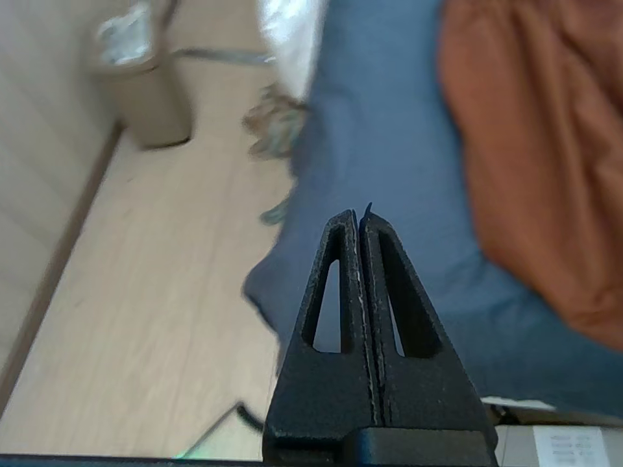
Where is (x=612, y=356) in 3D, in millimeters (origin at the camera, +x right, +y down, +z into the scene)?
(297, 121, 406)

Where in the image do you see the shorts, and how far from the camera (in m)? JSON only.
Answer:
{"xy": [586, 148], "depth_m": 0.423}

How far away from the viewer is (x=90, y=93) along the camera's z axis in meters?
0.936

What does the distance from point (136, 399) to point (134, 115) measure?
660 millimetres

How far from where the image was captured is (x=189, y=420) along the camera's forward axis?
0.815 metres

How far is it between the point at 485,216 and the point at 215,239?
0.714 meters

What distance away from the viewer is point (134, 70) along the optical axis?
0.926 m

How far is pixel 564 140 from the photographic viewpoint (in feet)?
1.366

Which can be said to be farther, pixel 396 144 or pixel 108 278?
pixel 108 278

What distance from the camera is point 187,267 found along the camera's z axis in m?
0.954

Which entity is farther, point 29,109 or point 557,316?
point 29,109

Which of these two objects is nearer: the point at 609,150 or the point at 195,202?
the point at 609,150

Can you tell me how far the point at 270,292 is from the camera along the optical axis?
1.687 ft

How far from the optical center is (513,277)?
0.405 m

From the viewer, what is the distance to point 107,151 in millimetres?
1033

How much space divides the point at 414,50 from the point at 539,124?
0.598ft

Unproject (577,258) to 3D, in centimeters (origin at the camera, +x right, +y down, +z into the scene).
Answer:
(24.1, 2.3, 37.5)

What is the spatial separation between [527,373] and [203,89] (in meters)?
1.075
